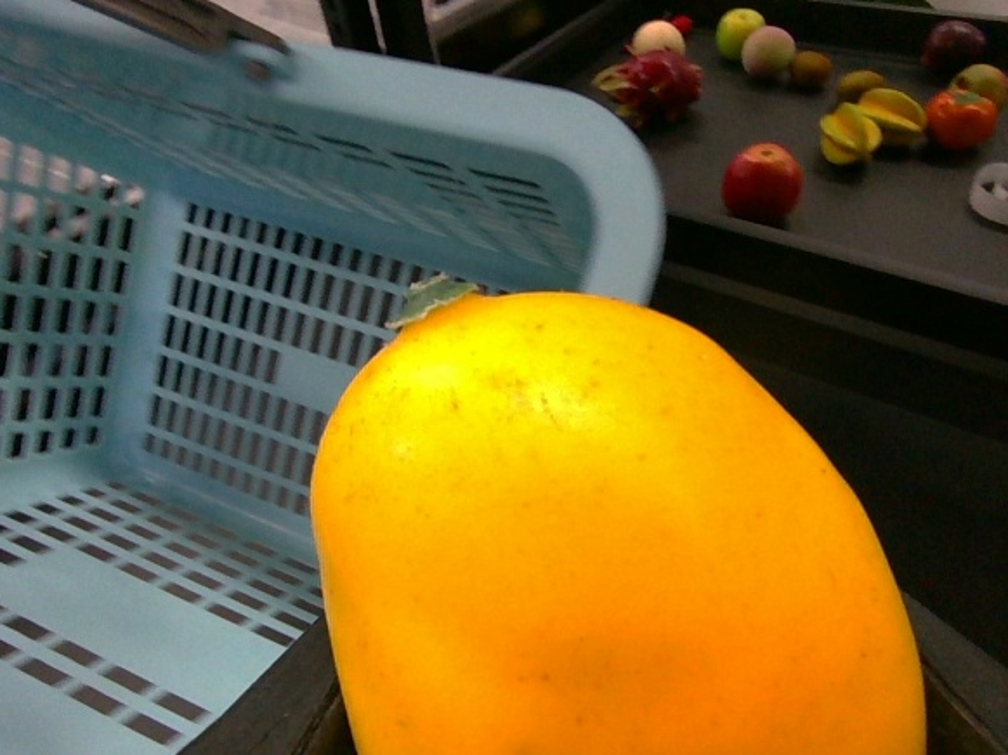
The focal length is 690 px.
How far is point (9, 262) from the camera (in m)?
0.373
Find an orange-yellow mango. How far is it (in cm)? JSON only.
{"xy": [616, 573], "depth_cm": 6.0}
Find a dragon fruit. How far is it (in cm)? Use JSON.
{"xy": [648, 84], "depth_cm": 102.6}
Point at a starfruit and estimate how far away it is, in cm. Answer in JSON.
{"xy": [870, 124], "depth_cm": 94.2}
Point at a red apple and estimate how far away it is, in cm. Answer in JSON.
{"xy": [760, 183], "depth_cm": 85.3}
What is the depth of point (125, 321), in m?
0.441
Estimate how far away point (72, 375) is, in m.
0.414
